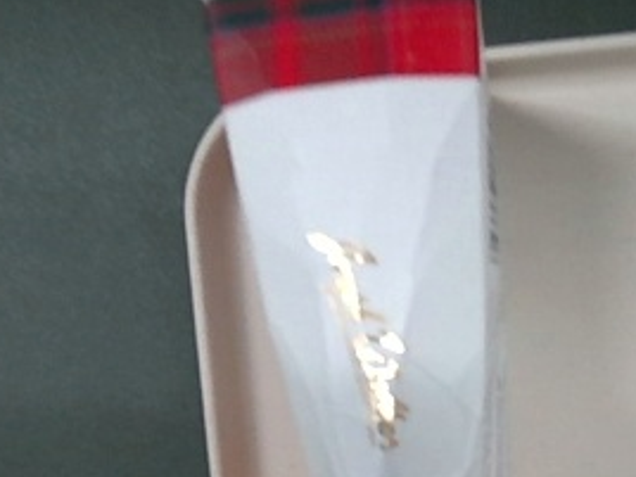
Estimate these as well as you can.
Is it pixel (238, 414) or the point at (392, 428) that's closer to the camera?
=> point at (392, 428)
If you stretched a string from pixel (148, 283) straight to pixel (193, 143), how long would it be? (in metres) Just the number.
=> 0.039
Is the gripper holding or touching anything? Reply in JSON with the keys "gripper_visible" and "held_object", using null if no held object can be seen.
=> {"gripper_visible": false, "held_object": null}
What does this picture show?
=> A white package with shiny gold script and a red plaid band lies over a pale, round-cornered tray on a dark surface.
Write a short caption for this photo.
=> White and red plaid package on a pale tray
distance pixel (238, 414) and the point at (392, 428)
(in metres) Just the number.
=> 0.121
